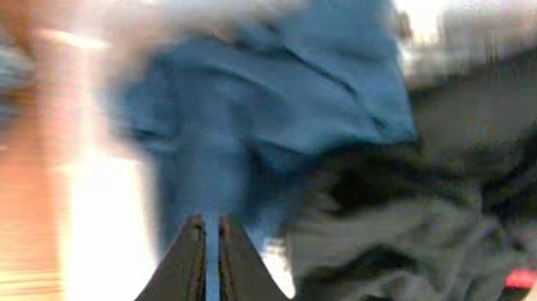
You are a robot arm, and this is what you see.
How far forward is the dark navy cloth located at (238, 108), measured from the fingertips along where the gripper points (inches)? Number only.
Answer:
6.4
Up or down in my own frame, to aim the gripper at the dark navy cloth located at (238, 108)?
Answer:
down
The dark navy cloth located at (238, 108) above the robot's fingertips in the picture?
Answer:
yes
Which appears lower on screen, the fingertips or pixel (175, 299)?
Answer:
pixel (175, 299)
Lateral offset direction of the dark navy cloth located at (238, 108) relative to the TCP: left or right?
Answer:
right
